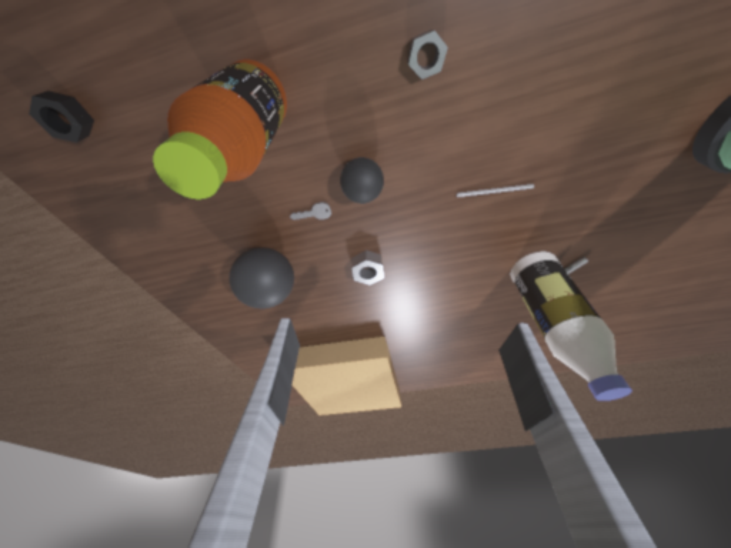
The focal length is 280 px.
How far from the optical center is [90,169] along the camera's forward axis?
28.1 centimetres

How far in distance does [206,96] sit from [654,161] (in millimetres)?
407

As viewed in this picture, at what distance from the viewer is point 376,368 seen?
507 millimetres

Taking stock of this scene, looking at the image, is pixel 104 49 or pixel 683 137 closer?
pixel 104 49

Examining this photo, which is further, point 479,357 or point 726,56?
point 479,357

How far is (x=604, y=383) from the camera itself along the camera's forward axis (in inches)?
10.66

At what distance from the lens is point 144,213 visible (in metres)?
0.32

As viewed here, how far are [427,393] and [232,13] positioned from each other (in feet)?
8.75

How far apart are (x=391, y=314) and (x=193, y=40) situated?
0.39 metres

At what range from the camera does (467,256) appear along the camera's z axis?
37.7 cm

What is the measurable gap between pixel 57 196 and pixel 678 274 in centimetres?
79.4

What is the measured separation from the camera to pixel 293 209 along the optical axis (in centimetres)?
32.0

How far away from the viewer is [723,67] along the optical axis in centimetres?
23.5

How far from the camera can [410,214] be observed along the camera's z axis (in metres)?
0.33

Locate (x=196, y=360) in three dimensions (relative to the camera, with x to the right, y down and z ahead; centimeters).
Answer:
(-117.6, 60.0, 197.7)

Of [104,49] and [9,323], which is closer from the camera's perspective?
[104,49]

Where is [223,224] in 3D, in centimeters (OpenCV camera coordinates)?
(-16.6, -5.8, 33.2)

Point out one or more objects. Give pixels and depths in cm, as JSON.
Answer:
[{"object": "nut", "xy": [437, 57], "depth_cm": 21.8}, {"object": "bottle", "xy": [220, 129], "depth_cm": 15.3}, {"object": "key", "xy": [316, 211], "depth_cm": 31.9}, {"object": "ball", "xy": [361, 180], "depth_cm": 25.4}]
